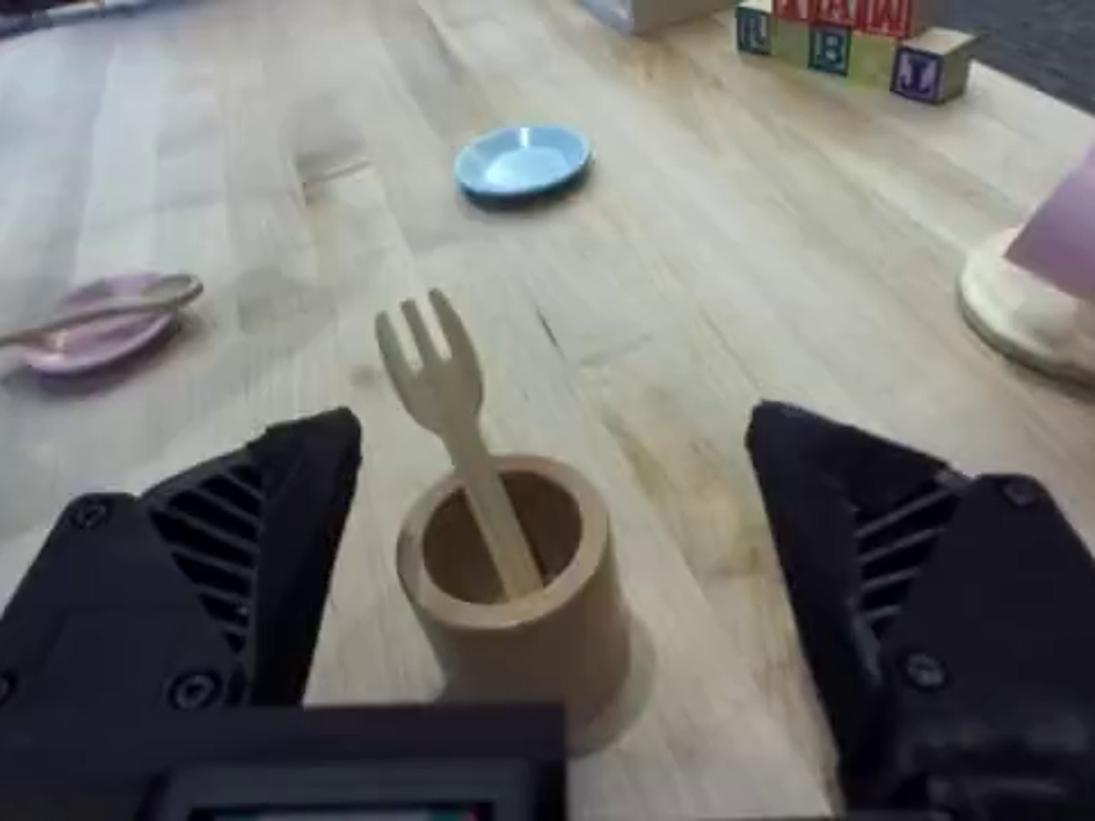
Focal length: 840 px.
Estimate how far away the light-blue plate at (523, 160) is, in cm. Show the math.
True span: about 7.9 cm
Edges: (452, 173), (590, 156)
Apparent span = sqrt((590 - 452)^2 + (173 - 156)^2) = 139 px
Distance from the camera = focal length * true span / apparent span = 840 * 7.9 / 139 = 47.7 cm
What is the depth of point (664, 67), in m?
0.562
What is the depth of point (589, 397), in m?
0.336
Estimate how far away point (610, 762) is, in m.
0.228
